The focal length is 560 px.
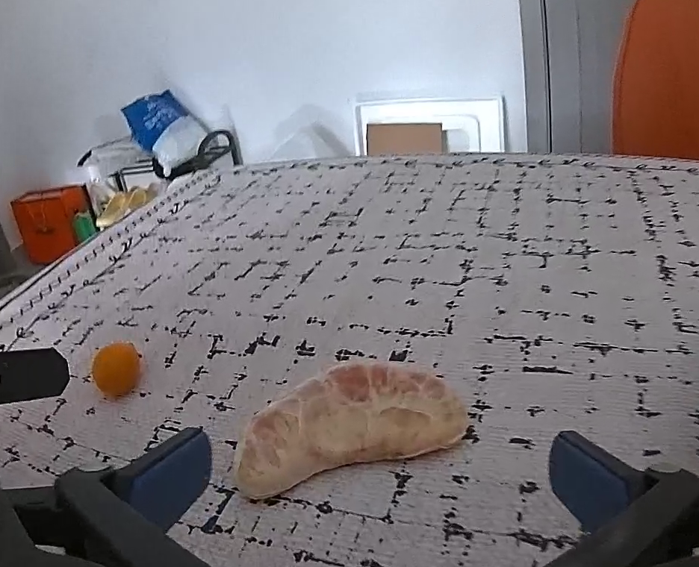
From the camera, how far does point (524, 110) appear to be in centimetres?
157.6

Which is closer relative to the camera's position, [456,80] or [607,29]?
[607,29]

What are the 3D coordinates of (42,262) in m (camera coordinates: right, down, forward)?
(-1.474, -0.108, 2.393)

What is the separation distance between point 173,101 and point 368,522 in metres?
2.010

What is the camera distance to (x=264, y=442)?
0.644ft

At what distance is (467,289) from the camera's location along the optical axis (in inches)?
11.18

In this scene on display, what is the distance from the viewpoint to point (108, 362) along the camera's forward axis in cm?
25.1

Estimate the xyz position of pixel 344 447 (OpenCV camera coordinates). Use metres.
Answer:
(-0.002, 0.059, 0.196)

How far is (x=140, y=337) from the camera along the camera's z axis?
0.954 ft

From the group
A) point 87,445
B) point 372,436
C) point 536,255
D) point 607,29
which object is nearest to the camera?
point 372,436

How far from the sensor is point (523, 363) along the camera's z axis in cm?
23.1

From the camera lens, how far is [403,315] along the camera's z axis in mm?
273

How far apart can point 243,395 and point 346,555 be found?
0.328ft

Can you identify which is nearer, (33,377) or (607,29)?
(33,377)

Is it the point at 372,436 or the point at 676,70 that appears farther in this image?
the point at 676,70

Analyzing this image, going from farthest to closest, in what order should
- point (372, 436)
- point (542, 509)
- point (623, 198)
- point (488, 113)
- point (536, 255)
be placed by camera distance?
point (488, 113), point (623, 198), point (536, 255), point (372, 436), point (542, 509)

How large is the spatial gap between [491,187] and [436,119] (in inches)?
53.03

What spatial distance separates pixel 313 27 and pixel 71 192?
1226 millimetres

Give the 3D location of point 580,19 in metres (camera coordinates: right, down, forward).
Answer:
(0.651, -0.766, 1.375)

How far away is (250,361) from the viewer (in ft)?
0.860

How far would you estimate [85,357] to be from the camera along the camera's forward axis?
0.283 metres

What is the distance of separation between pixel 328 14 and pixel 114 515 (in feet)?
5.861

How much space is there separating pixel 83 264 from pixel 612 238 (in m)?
0.383
